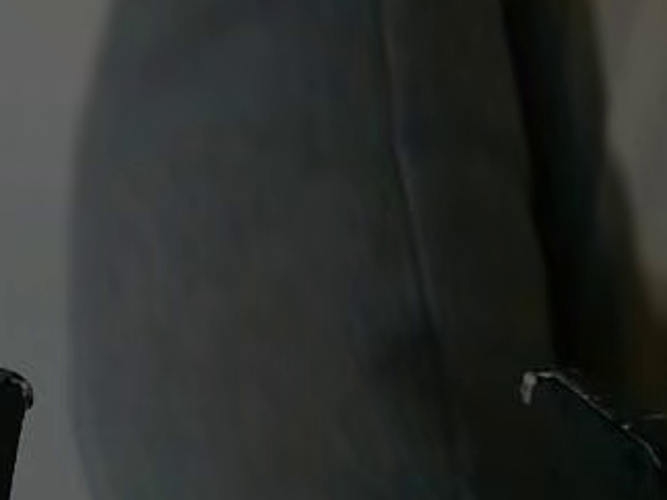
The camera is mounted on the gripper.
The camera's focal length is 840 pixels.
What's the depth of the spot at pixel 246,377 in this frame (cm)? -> Around 15.7 cm.
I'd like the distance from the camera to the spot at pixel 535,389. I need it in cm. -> Around 11.9 cm.
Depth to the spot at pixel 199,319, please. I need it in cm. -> Around 16.8 cm.
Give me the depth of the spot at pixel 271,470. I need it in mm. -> Around 150 mm.
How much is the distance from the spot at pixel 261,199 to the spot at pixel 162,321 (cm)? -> Around 3.9 cm.
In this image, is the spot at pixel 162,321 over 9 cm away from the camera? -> Yes.
